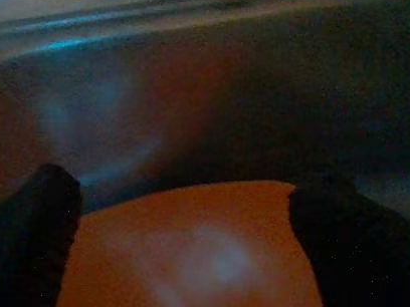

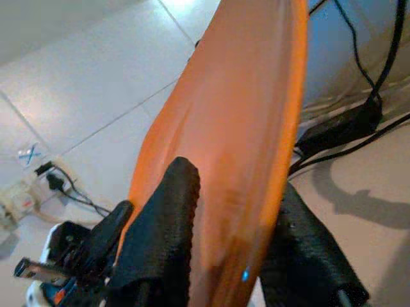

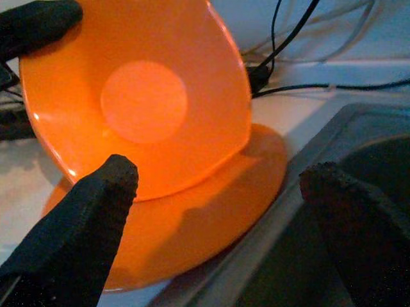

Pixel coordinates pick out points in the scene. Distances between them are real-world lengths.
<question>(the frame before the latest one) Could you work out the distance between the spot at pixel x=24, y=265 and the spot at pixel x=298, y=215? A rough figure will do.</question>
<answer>Roughly 23 cm in a straight line.</answer>
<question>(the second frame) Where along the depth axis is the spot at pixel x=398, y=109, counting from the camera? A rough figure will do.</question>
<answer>It's about 36 cm away.</answer>
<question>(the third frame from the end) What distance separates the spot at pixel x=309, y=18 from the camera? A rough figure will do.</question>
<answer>Roughly 26 cm from the viewpoint.</answer>
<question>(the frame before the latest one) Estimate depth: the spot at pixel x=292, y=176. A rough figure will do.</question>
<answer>I'd say 44 cm.</answer>
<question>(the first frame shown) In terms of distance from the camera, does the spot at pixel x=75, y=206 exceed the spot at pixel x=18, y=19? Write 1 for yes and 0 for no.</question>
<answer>0</answer>
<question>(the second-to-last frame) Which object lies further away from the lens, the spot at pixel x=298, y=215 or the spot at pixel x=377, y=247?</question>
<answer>Looks like the spot at pixel x=377, y=247.</answer>
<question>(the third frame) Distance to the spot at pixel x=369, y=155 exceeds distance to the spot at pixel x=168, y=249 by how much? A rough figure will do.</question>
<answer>8 cm.</answer>
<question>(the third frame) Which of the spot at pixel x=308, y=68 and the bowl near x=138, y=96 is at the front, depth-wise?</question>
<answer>The nearer one is the bowl near x=138, y=96.</answer>
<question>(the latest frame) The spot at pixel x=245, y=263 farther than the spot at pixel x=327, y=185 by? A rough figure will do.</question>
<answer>7 cm.</answer>
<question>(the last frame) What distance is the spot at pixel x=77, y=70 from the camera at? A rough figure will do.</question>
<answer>23 cm.</answer>
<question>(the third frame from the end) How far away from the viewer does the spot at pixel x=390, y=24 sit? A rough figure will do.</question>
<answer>Approximately 26 cm.</answer>
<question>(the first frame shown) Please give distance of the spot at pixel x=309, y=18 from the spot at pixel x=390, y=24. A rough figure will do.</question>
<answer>Just about 5 cm.</answer>
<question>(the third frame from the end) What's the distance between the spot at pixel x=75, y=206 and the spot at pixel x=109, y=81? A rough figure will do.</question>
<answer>About 17 cm.</answer>
